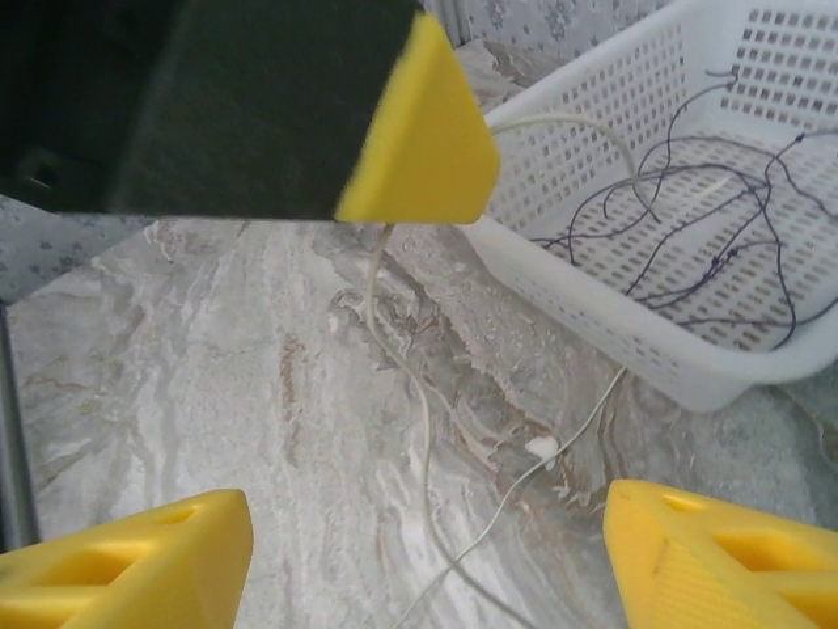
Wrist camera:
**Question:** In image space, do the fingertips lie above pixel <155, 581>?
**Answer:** yes

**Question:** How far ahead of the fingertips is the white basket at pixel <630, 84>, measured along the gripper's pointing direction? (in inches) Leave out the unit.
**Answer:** 15.5

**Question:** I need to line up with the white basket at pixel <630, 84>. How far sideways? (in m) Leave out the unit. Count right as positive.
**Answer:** 0.175

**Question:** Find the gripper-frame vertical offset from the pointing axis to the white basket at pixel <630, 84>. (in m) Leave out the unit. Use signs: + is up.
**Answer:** 0.065

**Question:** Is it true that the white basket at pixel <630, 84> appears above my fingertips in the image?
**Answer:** yes

